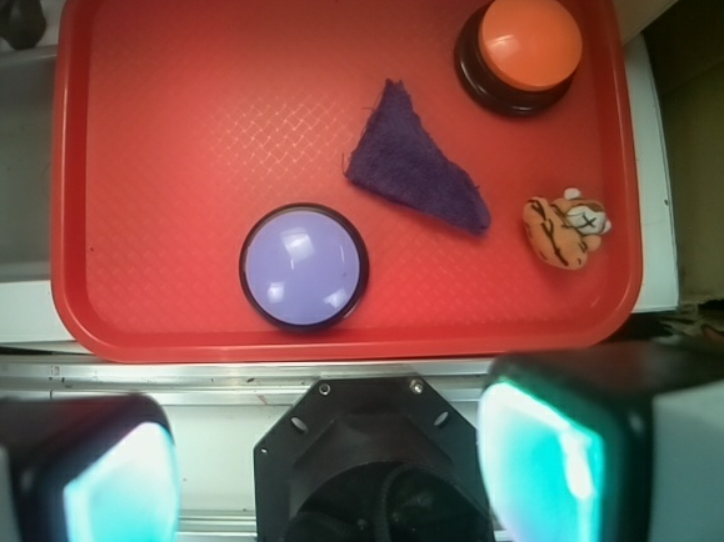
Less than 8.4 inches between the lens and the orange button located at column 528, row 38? No
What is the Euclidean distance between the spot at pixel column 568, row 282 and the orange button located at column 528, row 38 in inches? 6.7
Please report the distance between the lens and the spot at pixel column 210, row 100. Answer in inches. 11.2
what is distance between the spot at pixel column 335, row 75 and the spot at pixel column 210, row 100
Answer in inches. 3.6
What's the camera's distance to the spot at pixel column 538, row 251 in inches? 11.2
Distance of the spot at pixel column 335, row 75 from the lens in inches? 11.6
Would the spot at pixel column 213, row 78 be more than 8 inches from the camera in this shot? Yes
